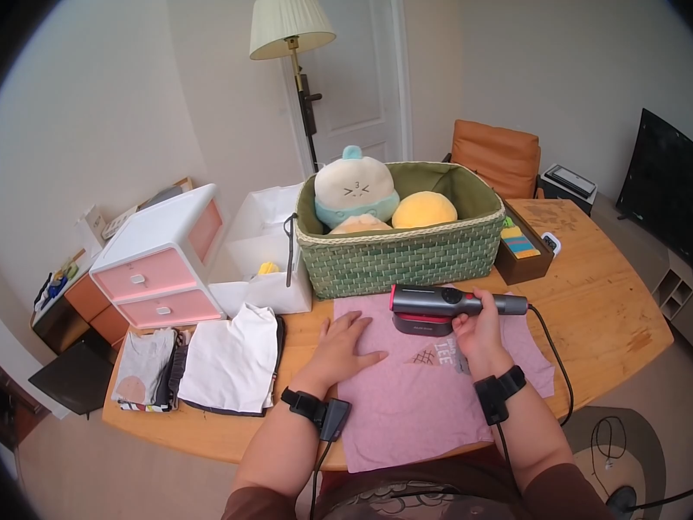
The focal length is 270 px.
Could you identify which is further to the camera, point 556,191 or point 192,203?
point 556,191

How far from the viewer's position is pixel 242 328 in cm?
50.3

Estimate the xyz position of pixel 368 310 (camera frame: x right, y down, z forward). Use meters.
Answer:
(0.043, 0.099, 0.519)

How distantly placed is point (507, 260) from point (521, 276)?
1.96 inches

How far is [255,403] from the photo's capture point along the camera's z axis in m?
0.379

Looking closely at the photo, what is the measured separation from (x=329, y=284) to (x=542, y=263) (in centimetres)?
47.1

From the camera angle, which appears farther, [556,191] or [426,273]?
[556,191]

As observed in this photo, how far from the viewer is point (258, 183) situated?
5.029ft

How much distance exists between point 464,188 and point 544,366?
44.2 cm

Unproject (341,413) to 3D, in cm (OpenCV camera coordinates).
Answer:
(-1.1, 22.4, 34.6)

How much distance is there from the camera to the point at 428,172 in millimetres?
648

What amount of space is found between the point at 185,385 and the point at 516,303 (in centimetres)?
60.5

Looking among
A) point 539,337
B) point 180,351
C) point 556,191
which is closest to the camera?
point 539,337

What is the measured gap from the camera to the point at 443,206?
580 millimetres

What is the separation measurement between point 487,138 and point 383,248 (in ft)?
3.858

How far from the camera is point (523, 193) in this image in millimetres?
1362

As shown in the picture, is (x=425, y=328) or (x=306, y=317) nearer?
(x=425, y=328)

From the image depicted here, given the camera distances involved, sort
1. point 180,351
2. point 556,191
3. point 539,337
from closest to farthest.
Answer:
point 539,337
point 180,351
point 556,191

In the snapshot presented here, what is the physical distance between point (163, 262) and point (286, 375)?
327 mm

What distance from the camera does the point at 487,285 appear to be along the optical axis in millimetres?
506

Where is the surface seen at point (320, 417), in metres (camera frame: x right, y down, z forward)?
(-0.042, 0.231, 0.343)

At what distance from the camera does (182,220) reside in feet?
1.718

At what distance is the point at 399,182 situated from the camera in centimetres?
66.9
